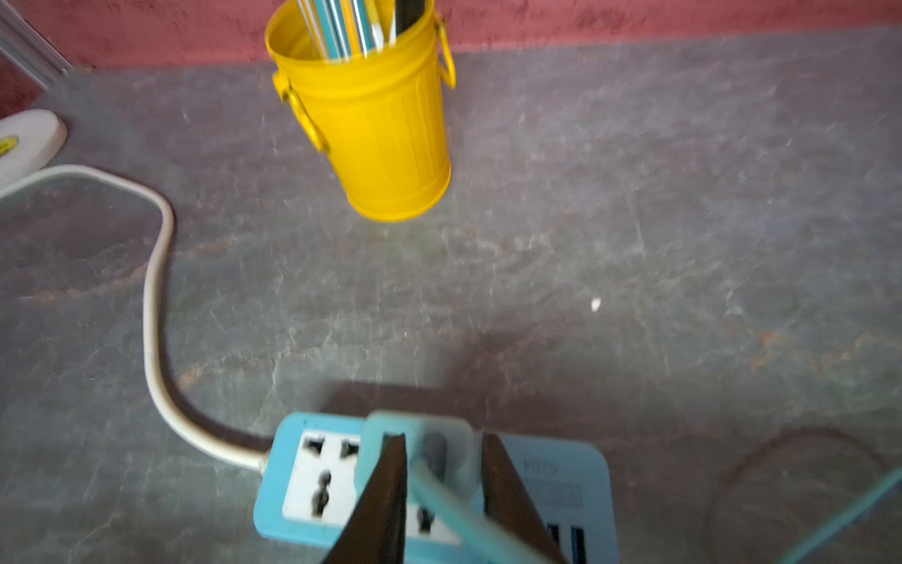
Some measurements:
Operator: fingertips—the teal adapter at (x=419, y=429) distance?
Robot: 1.7 cm
